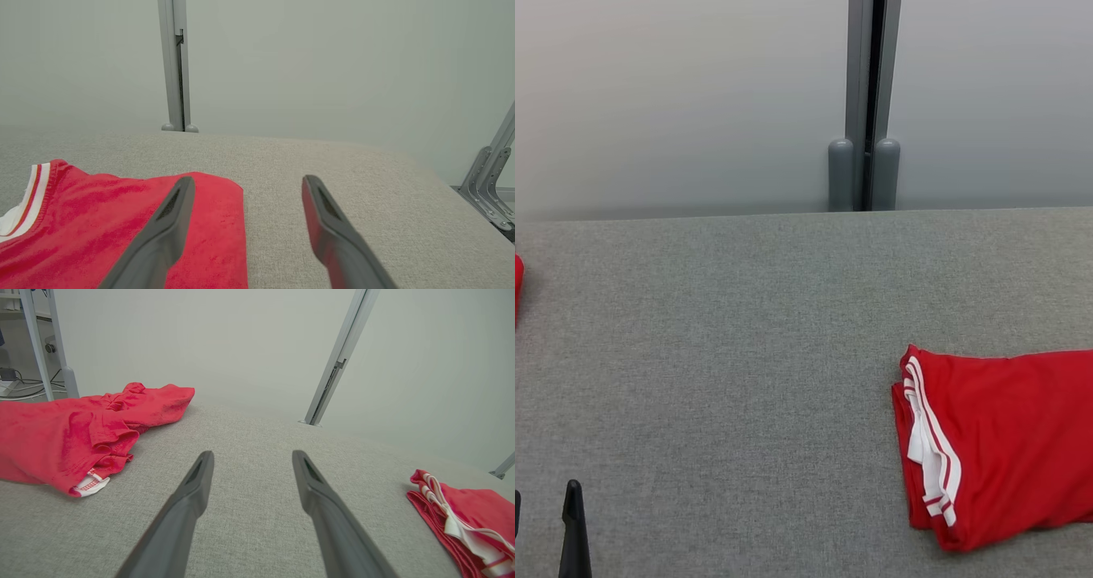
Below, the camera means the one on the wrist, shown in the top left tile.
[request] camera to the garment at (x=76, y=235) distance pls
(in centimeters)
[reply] 18.9 cm
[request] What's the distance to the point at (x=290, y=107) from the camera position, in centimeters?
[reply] 79.8 cm
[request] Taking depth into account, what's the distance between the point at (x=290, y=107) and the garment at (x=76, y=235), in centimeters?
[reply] 67.6 cm
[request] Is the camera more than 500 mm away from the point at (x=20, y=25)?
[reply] Yep
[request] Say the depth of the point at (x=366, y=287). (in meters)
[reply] 0.062 m
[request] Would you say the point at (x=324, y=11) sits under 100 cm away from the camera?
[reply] Yep
